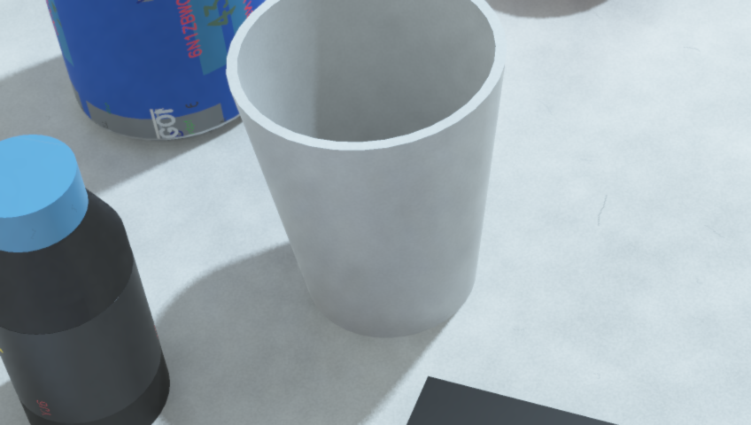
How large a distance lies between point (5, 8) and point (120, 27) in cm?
12.1

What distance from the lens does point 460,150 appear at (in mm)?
398

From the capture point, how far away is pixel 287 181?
1.334 ft

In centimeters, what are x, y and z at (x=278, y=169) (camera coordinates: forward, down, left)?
(40.5, -1.2, 2.6)

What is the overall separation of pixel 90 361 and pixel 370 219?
86 millimetres

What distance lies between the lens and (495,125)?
415 mm

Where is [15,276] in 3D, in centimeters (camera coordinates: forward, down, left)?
(38.6, 1.7, 9.3)

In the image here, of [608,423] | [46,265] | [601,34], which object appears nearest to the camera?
[46,265]

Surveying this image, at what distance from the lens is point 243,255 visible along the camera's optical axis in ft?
1.590

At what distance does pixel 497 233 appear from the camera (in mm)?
482

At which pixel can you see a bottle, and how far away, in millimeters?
(72, 297), 390 millimeters

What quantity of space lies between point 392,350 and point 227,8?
128 millimetres

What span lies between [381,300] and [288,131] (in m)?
0.073

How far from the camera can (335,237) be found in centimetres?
41.7

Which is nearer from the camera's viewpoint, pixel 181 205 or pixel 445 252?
pixel 445 252

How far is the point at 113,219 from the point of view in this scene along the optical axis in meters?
0.404

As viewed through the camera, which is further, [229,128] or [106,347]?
[229,128]

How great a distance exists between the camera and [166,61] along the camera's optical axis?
1.622 ft
